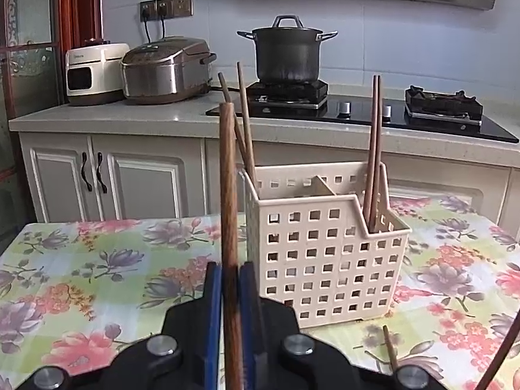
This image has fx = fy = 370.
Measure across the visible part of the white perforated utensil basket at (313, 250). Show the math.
Actual size ≈ 16.2 cm
Opposite edges: (323, 163), (334, 323)
Size in the image = √((334 − 323)² + (323 − 163)²) = 160 px
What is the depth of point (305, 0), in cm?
121.0
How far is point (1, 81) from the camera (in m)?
1.250
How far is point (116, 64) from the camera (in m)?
1.247
